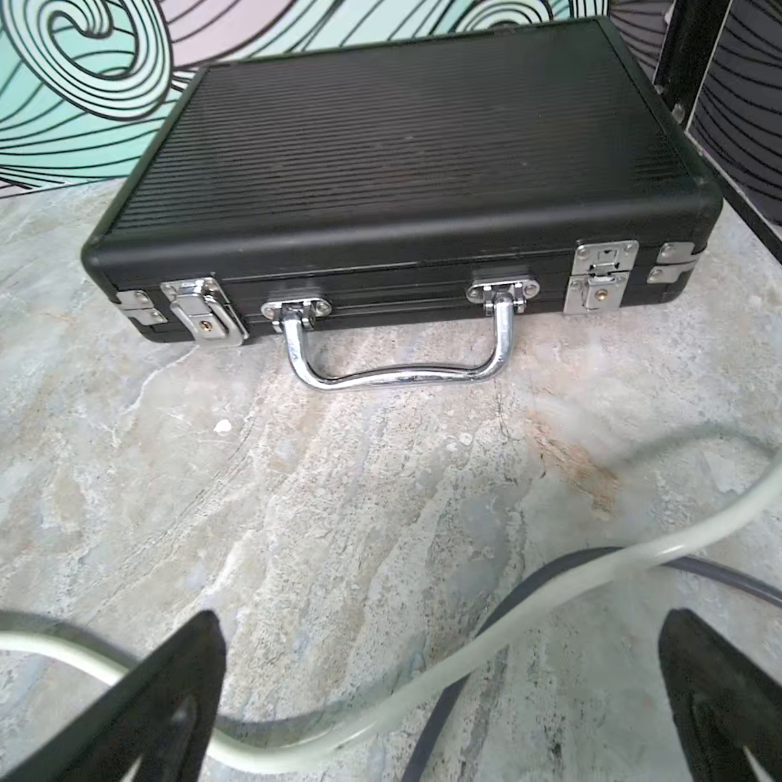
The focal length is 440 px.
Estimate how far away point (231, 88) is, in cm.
29.7
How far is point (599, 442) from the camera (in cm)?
20.6
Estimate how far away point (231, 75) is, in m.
0.31
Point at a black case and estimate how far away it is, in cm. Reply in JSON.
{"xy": [371, 177], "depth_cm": 22.6}
